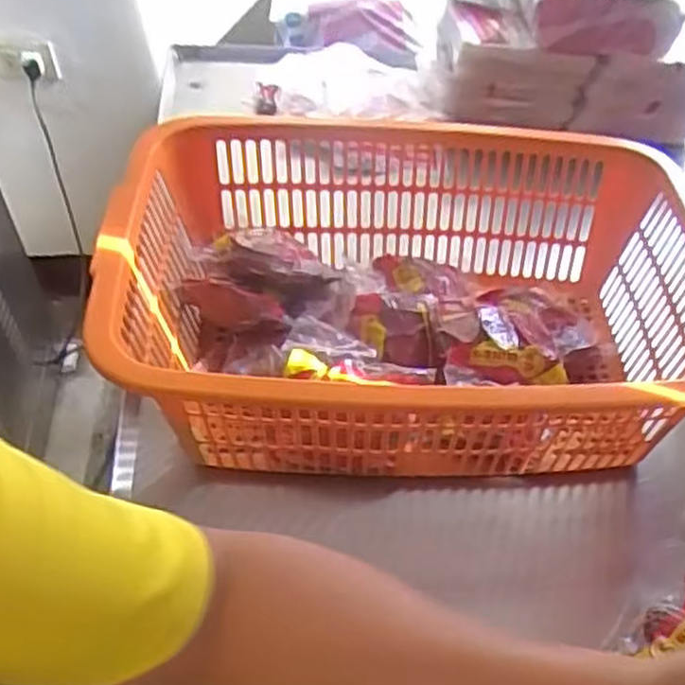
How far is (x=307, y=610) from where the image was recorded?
328 millimetres

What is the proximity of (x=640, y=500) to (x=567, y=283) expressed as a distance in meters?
0.292

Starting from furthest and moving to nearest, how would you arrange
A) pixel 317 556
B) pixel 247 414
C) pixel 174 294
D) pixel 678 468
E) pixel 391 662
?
pixel 174 294 > pixel 678 468 > pixel 247 414 > pixel 317 556 > pixel 391 662

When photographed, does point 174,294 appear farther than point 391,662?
Yes

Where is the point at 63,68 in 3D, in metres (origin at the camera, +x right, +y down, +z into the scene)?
(-0.504, -0.486, 1.598)

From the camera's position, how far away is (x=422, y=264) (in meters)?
0.846

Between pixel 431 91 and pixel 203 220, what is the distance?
1.405ft

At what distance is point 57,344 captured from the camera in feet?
5.834

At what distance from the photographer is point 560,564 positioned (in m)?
0.649

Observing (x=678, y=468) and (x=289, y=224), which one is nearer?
(x=678, y=468)

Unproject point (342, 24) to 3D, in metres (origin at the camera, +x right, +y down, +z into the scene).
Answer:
(0.013, -0.514, 1.386)

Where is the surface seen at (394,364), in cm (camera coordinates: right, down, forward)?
(5.0, 2.3, 69.0)

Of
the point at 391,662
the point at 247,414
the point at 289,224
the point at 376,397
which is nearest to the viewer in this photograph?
the point at 391,662

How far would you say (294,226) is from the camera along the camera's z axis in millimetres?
854

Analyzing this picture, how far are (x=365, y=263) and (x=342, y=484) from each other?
0.883 ft

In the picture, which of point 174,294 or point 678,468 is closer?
point 678,468

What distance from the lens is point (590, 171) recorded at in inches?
31.70

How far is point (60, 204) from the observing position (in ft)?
5.792

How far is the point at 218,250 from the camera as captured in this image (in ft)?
2.498

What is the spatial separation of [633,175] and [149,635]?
68.0cm

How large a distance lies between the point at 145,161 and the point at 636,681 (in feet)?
2.043

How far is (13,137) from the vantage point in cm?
167.5

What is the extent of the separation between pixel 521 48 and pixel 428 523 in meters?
0.681
